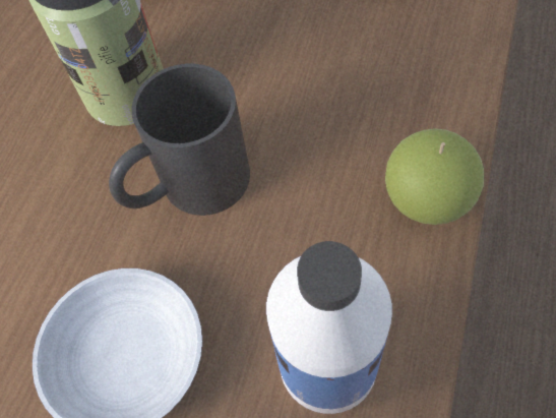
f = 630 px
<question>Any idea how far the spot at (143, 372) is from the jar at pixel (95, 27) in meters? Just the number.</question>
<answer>0.24</answer>
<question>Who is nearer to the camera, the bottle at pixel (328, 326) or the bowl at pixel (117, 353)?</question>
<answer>bottle</answer>
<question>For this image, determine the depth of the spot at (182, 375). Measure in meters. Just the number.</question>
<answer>0.42</answer>
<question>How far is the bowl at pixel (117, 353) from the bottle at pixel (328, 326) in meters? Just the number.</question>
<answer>0.20</answer>
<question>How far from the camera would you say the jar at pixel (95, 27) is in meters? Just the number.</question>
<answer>0.44</answer>
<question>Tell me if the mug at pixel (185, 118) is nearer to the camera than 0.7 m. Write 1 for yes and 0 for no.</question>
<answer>1</answer>
